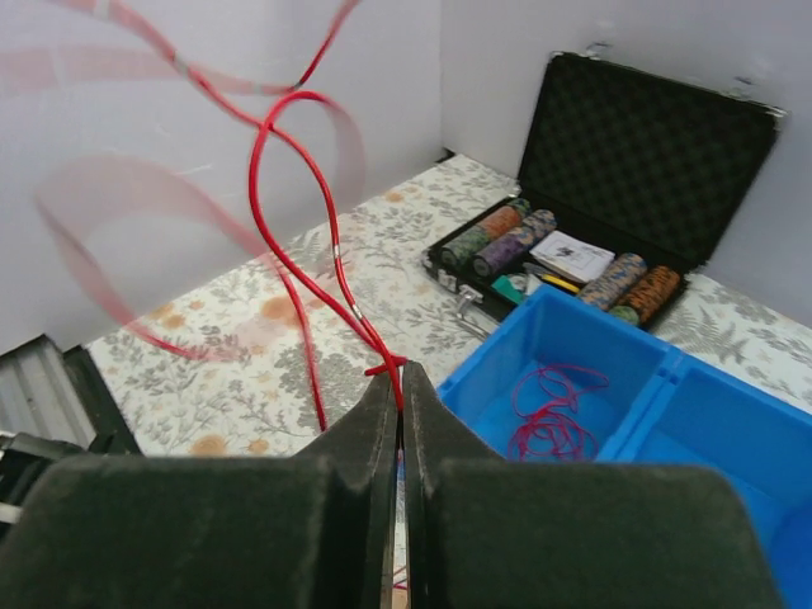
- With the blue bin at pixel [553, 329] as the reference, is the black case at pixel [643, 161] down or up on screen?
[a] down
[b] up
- b
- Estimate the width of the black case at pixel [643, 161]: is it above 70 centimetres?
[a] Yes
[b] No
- b
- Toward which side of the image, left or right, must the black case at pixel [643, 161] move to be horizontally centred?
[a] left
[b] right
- a
